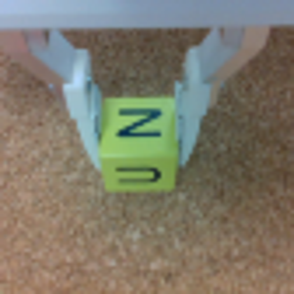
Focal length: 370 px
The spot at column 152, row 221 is 0.0 cm above the table.
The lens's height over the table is 19.8 cm.
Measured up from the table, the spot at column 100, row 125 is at 4.2 cm.
